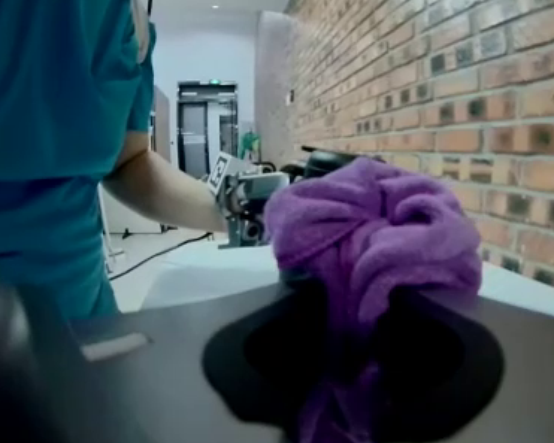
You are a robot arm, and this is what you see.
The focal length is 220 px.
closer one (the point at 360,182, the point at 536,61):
the point at 360,182
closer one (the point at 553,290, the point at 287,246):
the point at 287,246
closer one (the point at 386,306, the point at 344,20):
the point at 386,306
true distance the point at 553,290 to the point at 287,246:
425 mm
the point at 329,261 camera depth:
102 mm
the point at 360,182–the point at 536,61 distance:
386 mm
